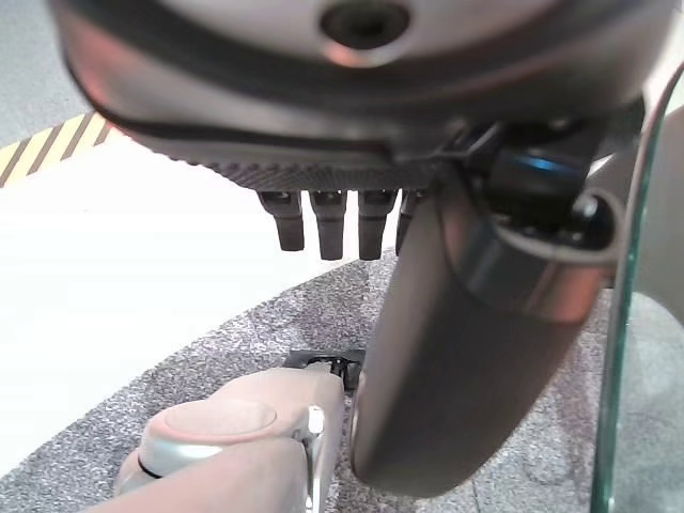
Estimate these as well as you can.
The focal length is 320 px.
[request] does the camera sit more than 820 mm from point (x=321, y=346)
A. Yes
B. No
[reply] B. No
[request] Could you estimate how far point (x=528, y=354) is from the camera?
A. 89 mm
B. 166 mm
C. 47 mm
[reply] C. 47 mm
[request] Give the 3D distance separating point (x=395, y=429) and point (x=528, y=354).
A. 59 mm
B. 30 mm
C. 115 mm
D. 224 mm
[reply] B. 30 mm
